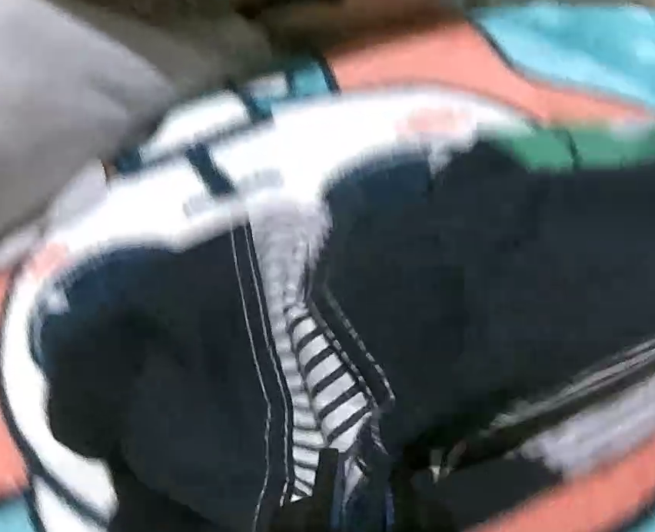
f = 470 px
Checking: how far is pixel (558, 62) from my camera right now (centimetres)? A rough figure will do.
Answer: ~30 cm
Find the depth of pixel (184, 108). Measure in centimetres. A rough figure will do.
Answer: ~31 cm
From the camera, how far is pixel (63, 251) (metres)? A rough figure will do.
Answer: ~0.25 m
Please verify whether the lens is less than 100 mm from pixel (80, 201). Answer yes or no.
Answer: no
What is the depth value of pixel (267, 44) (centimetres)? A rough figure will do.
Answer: ~33 cm
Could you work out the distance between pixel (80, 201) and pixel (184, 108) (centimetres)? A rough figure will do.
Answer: ~10 cm
